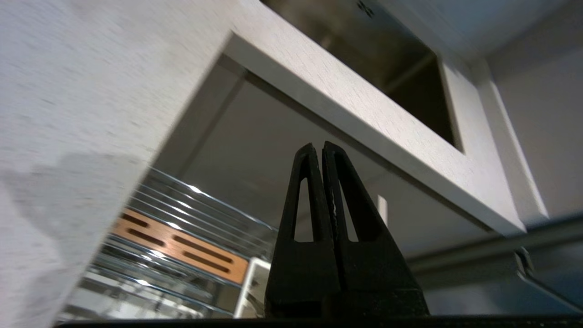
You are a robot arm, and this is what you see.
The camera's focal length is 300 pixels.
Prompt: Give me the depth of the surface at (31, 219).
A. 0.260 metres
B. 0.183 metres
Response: B.

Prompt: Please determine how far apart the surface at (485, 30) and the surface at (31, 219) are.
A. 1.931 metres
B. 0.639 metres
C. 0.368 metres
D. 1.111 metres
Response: D.

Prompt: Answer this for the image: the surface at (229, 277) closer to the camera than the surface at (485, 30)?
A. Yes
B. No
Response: A.

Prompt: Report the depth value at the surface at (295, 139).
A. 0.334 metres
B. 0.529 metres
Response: B.

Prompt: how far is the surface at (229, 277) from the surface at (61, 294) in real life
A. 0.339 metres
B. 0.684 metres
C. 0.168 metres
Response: A.

